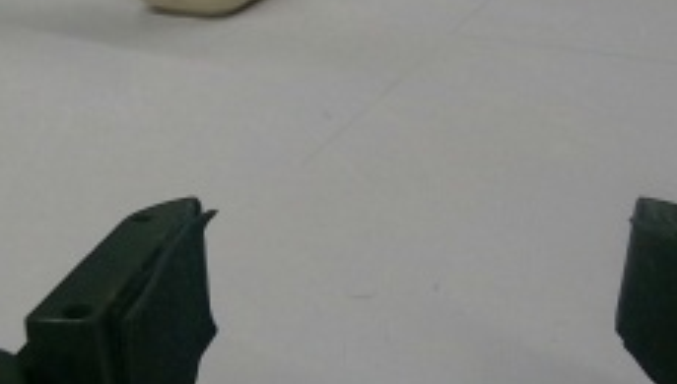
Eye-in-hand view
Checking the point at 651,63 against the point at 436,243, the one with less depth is the point at 436,243.
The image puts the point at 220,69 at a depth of 33 centimetres.
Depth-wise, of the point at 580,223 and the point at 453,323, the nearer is the point at 453,323.
